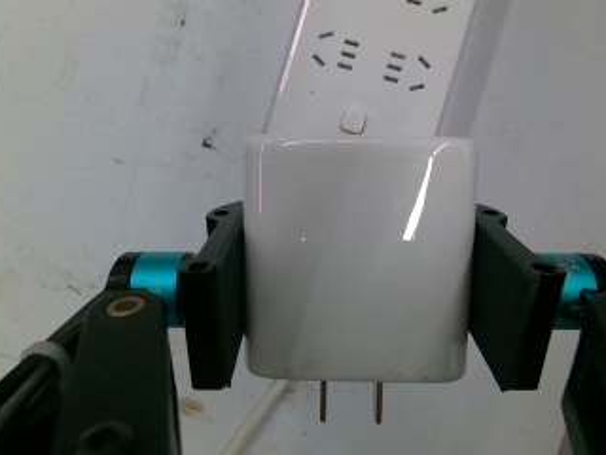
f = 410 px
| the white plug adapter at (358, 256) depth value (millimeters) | 72 |
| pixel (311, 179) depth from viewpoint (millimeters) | 71 |
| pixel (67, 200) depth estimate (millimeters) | 264 |
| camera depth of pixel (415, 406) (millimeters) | 247 |
